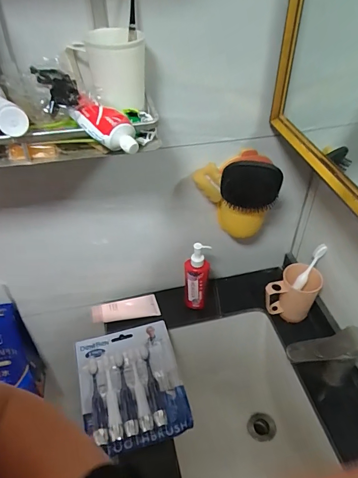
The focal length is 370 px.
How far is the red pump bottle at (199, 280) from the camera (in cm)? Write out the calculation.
Edges: (198, 242), (194, 309)
True size ≈ 14.3 cm
Size in pixels = sqrt((198 - 194)^2 + (309 - 242)^2) = 67 px
Depth = focal length * true size / size in pixels = 370 * 14.3 / 67 = 79.0 cm
